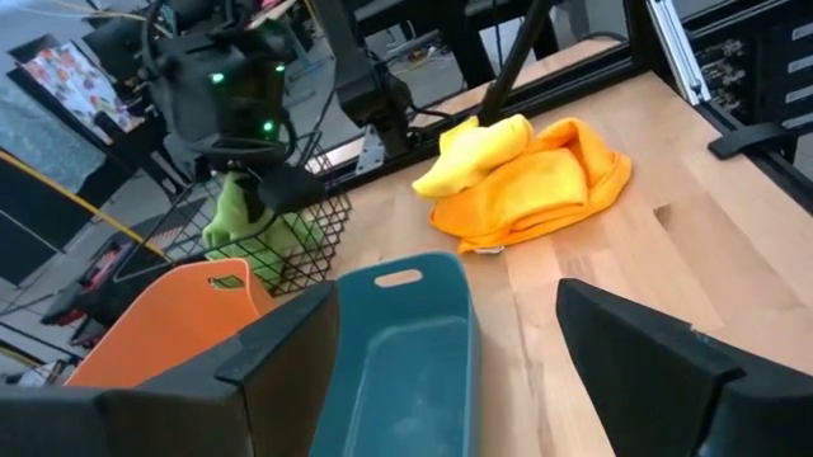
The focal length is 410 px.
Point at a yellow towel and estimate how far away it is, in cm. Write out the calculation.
Location: (517, 184)
Opposite edges: (439, 199), (604, 144)
Size in pixels = √((604 − 439)² + (199 − 144)²) = 174 px
Physical size ≈ 18.5 cm
Depth = focal length × physical size / size in pixels = 410 × 18.5 / 174 = 43.6 cm
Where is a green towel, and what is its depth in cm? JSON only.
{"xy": [275, 241], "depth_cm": 53.2}
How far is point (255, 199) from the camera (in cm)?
47.6
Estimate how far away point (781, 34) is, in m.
0.520
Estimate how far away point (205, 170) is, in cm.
38.4
